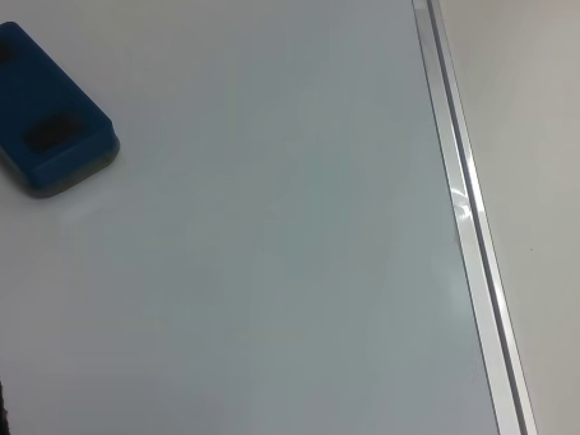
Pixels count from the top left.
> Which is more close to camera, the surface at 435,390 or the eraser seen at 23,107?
the surface at 435,390
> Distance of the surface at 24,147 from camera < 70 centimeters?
yes
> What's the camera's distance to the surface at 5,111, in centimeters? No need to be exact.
43 centimeters
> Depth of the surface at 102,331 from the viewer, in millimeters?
382 millimeters
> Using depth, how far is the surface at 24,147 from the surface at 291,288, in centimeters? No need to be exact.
16 centimeters
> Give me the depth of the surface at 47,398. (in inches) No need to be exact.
14 inches
